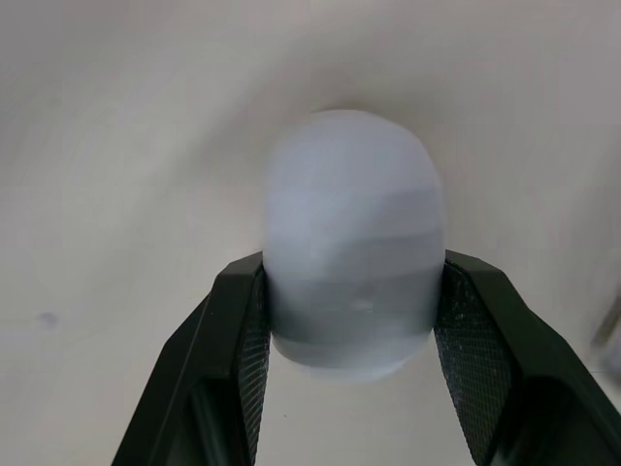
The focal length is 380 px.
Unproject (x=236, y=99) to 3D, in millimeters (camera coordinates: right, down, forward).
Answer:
(-23, -40, 112)

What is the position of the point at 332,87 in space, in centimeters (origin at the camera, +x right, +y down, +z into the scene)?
(0.6, -4.3, 11.0)

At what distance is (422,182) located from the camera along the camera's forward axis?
7.9cm

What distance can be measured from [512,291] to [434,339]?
2.4 centimetres

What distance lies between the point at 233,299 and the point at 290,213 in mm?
21

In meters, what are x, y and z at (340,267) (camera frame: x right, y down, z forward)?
(0.005, 0.007, 0.076)

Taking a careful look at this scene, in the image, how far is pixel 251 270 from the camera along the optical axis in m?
0.079

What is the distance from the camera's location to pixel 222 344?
2.47 inches

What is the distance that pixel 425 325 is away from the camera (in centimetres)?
8.3

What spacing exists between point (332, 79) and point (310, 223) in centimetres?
5.6

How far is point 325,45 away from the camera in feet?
0.357

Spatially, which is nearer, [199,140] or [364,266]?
[364,266]

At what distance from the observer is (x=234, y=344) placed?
0.063 meters

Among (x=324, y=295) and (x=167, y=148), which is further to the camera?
(x=167, y=148)

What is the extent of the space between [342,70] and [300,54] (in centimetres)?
1.3

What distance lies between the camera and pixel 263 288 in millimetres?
82

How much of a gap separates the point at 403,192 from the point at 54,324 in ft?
0.412

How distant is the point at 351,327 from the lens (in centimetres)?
7.8

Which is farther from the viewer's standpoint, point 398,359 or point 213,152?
point 213,152

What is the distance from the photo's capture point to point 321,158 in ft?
0.252

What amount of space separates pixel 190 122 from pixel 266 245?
5.5 centimetres
